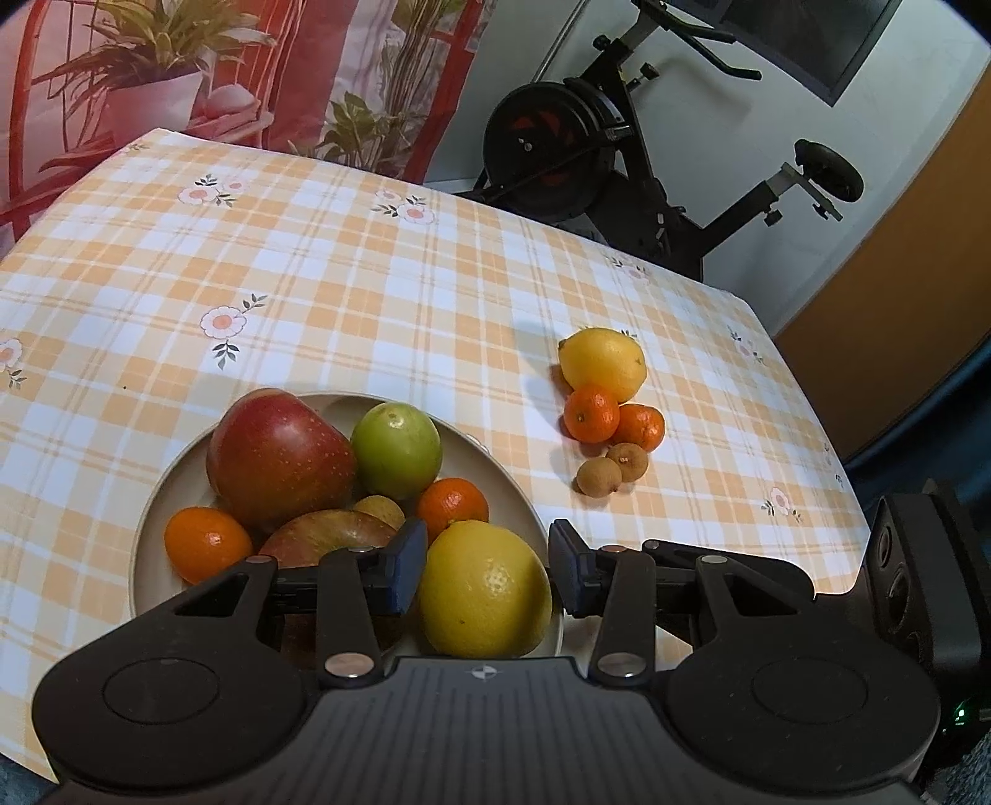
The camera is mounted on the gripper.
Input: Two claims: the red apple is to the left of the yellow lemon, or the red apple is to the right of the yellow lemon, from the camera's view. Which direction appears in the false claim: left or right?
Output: Right
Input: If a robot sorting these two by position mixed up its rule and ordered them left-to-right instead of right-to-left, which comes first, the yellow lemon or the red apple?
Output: The red apple
